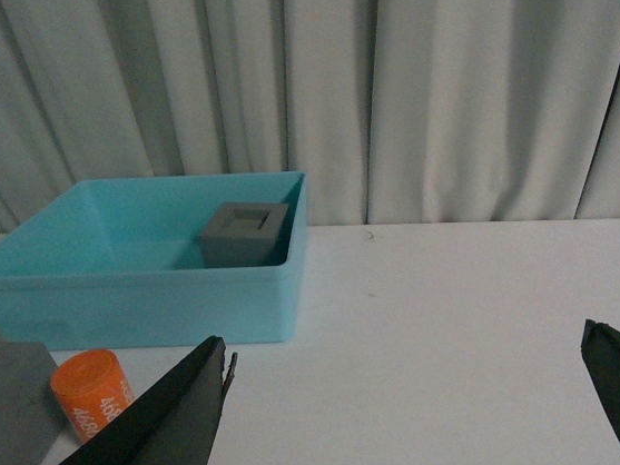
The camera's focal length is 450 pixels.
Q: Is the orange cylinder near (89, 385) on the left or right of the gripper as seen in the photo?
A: Left
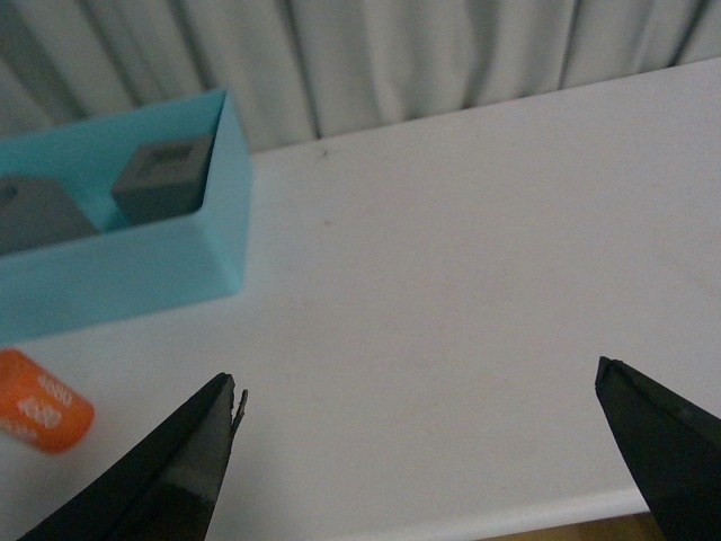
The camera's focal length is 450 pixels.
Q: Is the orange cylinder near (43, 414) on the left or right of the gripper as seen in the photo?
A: Left
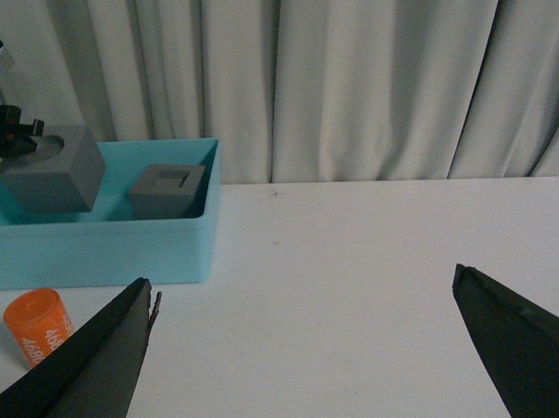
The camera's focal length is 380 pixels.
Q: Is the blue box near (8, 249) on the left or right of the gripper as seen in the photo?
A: Left
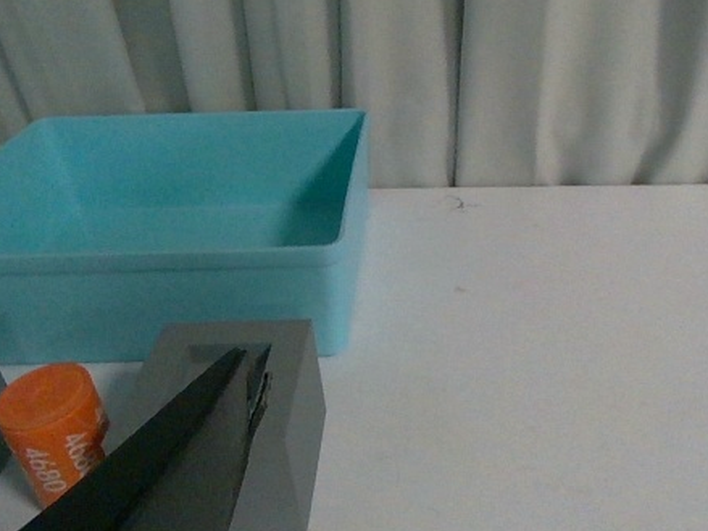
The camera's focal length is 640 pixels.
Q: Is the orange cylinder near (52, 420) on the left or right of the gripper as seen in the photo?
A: Left
